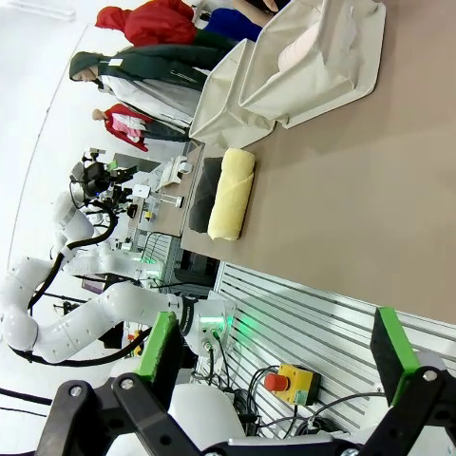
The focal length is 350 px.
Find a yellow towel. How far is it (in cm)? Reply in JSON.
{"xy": [235, 184], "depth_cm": 78.7}
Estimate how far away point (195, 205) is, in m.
0.94
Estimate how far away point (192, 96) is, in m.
1.94
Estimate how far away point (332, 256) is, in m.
0.52
